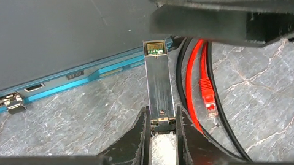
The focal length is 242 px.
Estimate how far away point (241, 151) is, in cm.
26.3
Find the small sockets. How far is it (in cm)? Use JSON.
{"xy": [33, 86], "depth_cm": 21.4}
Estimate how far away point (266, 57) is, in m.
0.313
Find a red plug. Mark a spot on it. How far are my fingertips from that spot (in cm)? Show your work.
Where the fingertips would meet: pixel (166, 114), depth ≈ 14.9 cm
Red plug: pixel (208, 97), depth ≈ 25.9 cm
Forward = object depth − fingertip depth = 25.9 − 14.9 = 11.0 cm
Right of the fingertips ≈ 4.5 cm
Down from the fingertips ≈ -0.5 cm
Straight-line distance = √(forward² + right² + down²) = √(11.0² + 4.5² + (-0.5)²) = 11.9 cm
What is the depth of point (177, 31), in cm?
15.3
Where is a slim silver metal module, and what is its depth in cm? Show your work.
Position in the image: (156, 80)
Opposite edges: (155, 41), (164, 133)
Apparent size = √((164 − 155)² + (133 − 41)²) = 92 px
True size ≈ 5.3 cm
Depth = focal length × true size / apparent size = 242 × 5.3 / 92 = 13.9 cm
